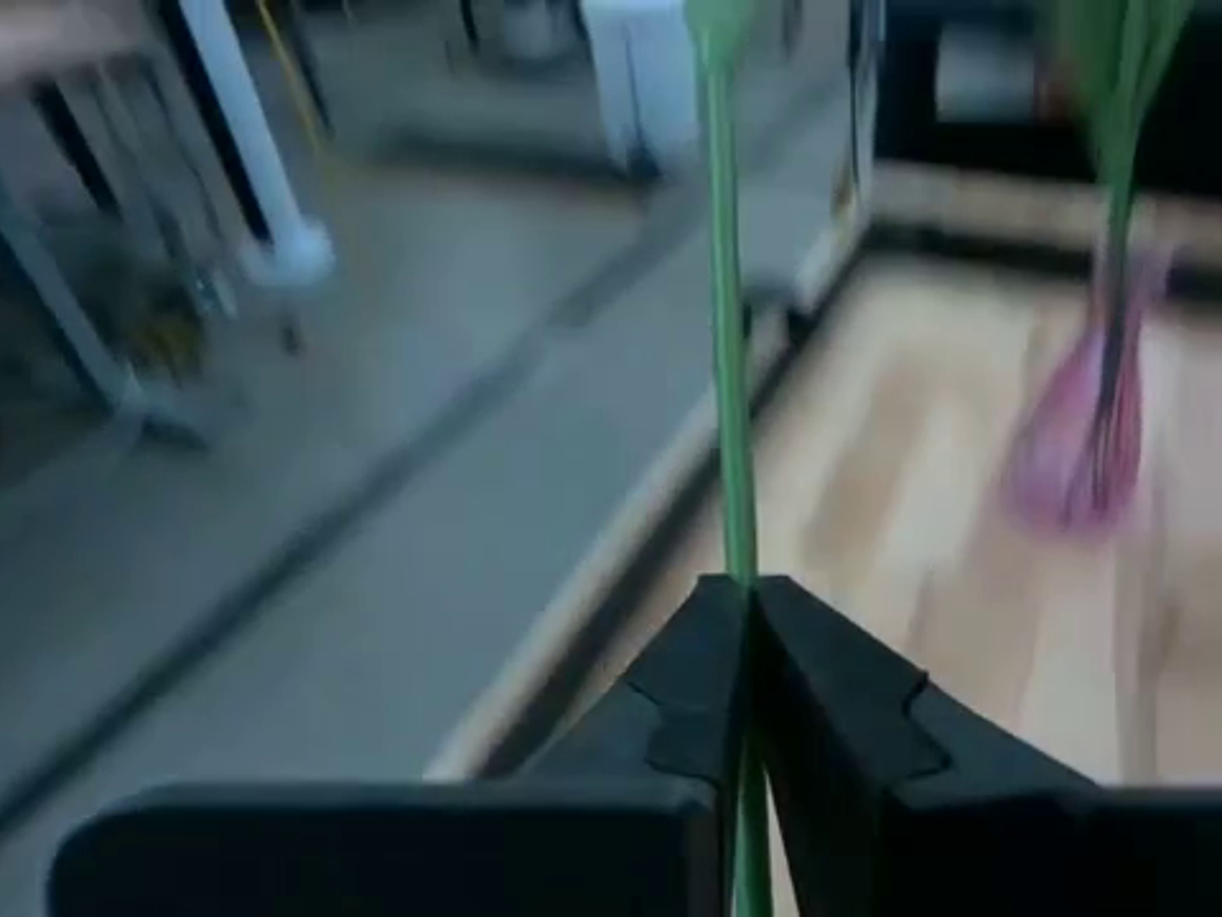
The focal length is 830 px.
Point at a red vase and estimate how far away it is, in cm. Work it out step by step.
Location: (1078, 444)
Opposite edges: (1060, 531), (1107, 296)
Apparent size = sqrt((1107 - 1060)^2 + (531 - 296)^2) = 240 px
Real size: about 12.8 cm
Depth = focal length * real size / apparent size = 830 * 12.8 / 240 = 44.3 cm
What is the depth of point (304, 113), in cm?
382.0
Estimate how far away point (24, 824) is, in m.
1.271
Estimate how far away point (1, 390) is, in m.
2.233
